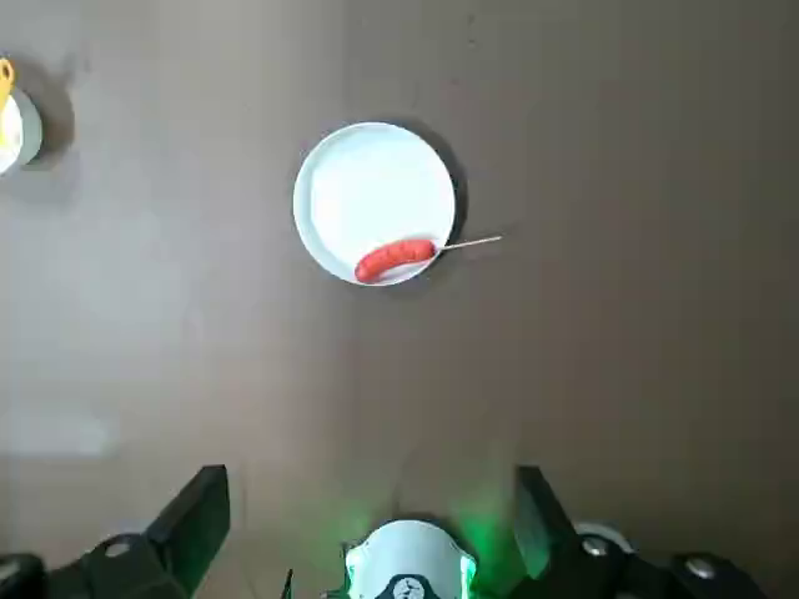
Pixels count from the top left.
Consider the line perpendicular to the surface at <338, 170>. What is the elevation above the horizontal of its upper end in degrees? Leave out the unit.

88

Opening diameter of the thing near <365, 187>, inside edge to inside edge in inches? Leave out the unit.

7

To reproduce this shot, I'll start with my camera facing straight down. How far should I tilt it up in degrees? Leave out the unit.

16

